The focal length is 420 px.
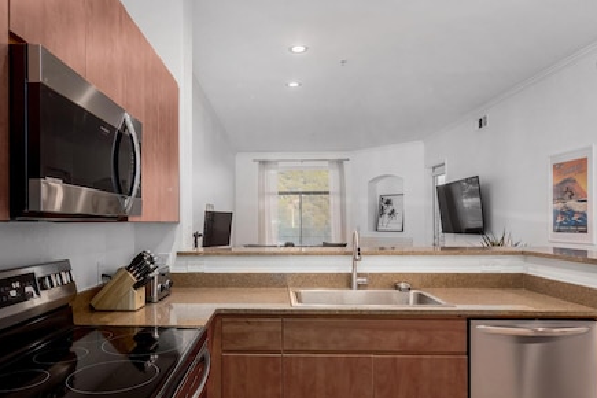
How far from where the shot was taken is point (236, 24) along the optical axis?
3.11 m

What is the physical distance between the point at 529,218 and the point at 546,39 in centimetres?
186

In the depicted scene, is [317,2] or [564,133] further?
[564,133]

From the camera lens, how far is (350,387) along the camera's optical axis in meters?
2.02

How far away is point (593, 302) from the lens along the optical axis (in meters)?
2.13

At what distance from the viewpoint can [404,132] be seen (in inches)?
280

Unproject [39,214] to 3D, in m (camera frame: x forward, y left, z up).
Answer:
(0.90, 0.59, -0.04)

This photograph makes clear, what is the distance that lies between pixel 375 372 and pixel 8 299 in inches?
62.1

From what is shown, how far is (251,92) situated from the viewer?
4.73 meters

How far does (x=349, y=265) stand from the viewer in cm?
258

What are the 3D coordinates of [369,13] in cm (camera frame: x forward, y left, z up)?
(308, -48, 129)

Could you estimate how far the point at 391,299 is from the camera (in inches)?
99.5

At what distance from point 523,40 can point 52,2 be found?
3.69 meters

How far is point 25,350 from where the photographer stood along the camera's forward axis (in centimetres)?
117

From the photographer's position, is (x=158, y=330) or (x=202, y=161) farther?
(x=202, y=161)

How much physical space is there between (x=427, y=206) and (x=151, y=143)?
665 cm

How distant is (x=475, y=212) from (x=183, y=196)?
430cm

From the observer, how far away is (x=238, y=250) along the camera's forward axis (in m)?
2.56

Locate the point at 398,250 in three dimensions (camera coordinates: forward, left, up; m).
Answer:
(2.63, -0.59, -0.31)

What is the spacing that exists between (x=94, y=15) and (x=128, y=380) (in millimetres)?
1057

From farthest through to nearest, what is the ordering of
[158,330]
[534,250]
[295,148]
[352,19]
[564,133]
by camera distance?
[295,148] > [564,133] > [352,19] > [534,250] > [158,330]

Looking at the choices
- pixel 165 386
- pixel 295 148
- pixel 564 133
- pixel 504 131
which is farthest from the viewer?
pixel 295 148

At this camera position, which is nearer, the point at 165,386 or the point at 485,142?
the point at 165,386
